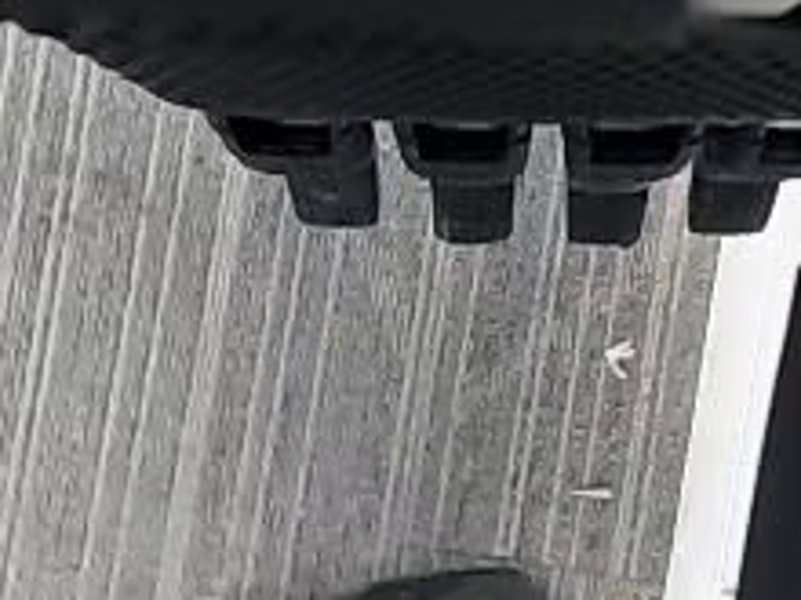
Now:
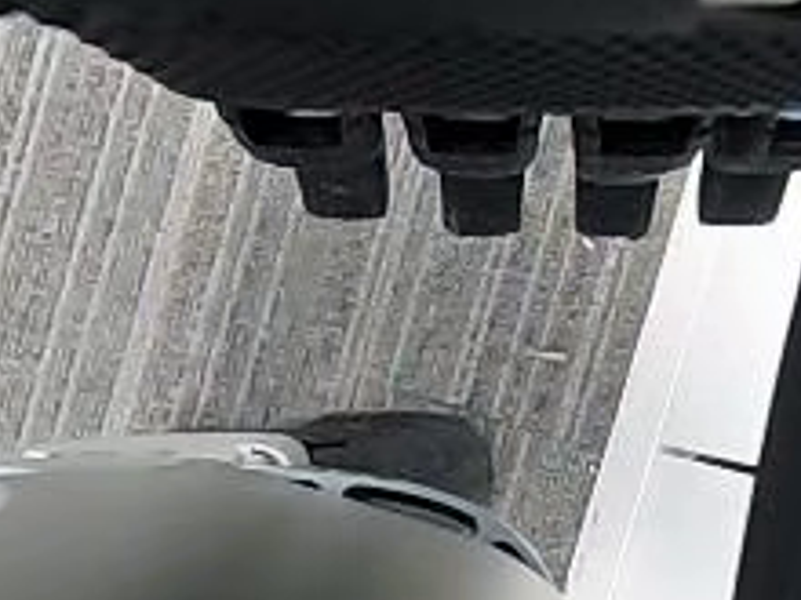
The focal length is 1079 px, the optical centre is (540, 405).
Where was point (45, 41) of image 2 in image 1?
[51, 250]
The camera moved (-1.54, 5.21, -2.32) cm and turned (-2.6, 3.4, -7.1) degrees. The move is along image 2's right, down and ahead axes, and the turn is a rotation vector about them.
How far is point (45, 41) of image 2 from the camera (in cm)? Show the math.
Same point in image 1: (51, 250)
Lens distortion: small
Without the rotation = (51, 250) rotated by (2.6, -3.4, 7.1) degrees = (-6, 129)
Disparity in y = 129 − 41 = 88 px
Pixels from centre = 129 − 405 = -276 px
Depth = (focal length × move down − pixels from centre × move ahead) / disparity = (1079 × 5.21 − (-276) × (-2.32)) / 88 = (5621.59 − 640.32) / 88 = 4981.27 / 88 = 56.6 cm
